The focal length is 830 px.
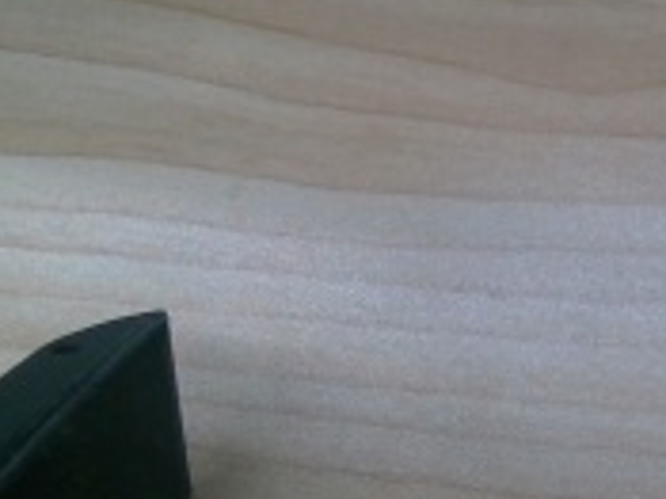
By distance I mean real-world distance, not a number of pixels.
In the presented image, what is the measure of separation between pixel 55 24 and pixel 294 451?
0.348 feet

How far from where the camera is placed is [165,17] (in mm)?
183

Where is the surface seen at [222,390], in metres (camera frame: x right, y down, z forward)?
(-0.018, 0.024, 0.144)

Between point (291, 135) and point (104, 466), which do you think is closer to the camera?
point (104, 466)

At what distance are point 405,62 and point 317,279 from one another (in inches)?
1.94

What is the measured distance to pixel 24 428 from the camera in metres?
0.079

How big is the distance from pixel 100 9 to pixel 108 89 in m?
0.023

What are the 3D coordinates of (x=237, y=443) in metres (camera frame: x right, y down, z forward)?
(-0.015, 0.032, 0.140)

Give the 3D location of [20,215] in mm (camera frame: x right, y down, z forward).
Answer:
(-55, -6, 163)

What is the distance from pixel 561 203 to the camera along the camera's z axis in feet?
0.480

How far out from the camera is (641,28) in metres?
0.164

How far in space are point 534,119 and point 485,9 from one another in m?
0.030

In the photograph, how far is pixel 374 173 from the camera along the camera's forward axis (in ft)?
0.508

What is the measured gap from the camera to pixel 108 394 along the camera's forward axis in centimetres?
8.8

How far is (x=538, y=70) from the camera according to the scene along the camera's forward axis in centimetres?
16.2

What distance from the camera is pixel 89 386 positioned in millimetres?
86

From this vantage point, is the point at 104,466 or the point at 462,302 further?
the point at 462,302

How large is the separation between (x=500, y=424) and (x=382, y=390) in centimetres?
2.0

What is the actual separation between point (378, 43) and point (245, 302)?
0.060 meters

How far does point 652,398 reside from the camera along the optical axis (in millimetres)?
129

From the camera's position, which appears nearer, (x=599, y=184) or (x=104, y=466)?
(x=104, y=466)
